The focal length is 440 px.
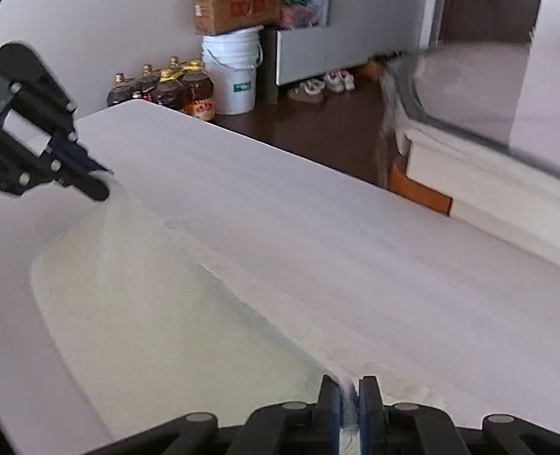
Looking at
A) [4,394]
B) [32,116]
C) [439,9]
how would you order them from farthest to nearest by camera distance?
[439,9], [32,116], [4,394]

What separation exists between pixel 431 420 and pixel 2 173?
0.931 feet

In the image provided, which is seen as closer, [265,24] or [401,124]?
[401,124]

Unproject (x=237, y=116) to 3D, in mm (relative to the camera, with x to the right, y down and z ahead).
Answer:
(-232, -584, 2251)

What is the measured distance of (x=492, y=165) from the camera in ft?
1.03

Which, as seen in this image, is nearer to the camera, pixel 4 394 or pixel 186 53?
pixel 4 394

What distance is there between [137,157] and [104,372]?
0.33 metres

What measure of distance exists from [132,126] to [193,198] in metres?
0.24

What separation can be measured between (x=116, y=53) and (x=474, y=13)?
8.385 ft

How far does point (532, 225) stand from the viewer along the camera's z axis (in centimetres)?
32.0

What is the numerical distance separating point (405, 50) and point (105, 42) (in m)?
2.21

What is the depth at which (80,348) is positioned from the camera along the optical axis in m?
0.24

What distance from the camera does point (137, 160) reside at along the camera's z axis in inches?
19.50

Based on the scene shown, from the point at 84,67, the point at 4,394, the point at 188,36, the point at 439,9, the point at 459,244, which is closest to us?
the point at 4,394

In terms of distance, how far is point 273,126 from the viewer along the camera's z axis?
2153 millimetres

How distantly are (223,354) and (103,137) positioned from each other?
1.457 ft

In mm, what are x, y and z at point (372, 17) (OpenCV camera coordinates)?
(555, -1396, 2596)

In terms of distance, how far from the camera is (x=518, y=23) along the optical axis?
259.5cm

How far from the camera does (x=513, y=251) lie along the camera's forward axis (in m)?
0.35

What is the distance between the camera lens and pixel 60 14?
1.58m

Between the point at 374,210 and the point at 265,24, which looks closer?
the point at 374,210

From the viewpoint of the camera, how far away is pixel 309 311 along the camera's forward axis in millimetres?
296

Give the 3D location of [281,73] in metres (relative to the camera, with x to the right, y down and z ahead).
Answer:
(-0.010, -0.843, 2.295)
